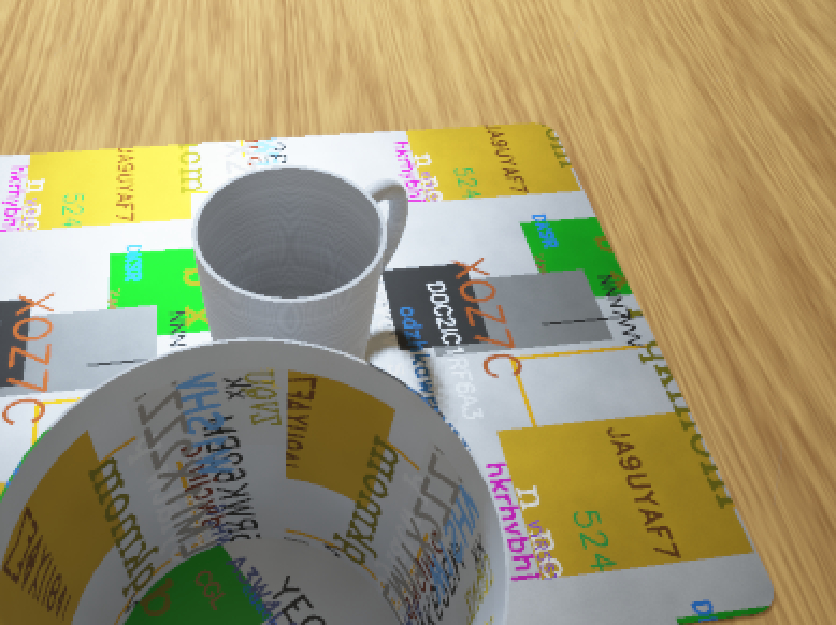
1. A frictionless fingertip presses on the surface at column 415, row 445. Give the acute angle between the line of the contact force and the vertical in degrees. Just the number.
84
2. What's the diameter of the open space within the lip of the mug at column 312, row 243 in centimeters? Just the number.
7.8
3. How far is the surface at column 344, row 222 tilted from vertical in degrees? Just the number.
3
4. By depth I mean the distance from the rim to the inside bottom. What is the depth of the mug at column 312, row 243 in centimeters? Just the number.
9.2
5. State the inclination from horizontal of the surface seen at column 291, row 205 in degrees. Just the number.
87
